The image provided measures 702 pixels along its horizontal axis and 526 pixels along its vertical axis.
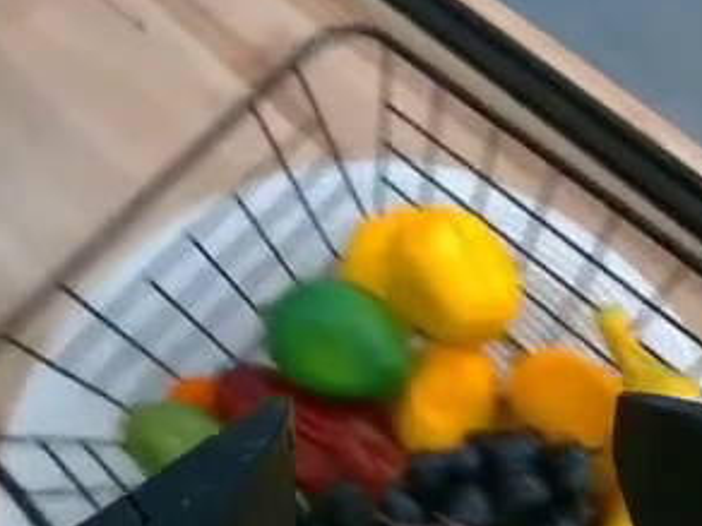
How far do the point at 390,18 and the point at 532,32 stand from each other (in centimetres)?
9.0

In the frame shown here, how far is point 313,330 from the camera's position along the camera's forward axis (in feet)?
1.071

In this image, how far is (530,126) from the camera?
44.0 cm

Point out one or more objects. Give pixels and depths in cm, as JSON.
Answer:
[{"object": "lemon", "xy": [431, 270], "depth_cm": 33.2}]

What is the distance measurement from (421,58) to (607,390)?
9.40 inches

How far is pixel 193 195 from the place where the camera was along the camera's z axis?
0.463 meters

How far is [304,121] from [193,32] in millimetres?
104

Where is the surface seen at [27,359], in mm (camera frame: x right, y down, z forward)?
(-179, 54, 436)

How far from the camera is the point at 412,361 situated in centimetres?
34.1

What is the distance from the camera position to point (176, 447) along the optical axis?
1.083 ft

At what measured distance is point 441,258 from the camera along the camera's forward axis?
332mm

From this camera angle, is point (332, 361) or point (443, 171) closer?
point (332, 361)

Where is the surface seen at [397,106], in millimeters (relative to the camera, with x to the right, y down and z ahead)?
(28, -92, 465)

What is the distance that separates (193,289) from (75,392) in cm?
8.4

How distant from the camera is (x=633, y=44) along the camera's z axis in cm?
144.2

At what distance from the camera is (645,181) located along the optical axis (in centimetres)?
41.1

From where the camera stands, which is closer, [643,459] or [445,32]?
[643,459]
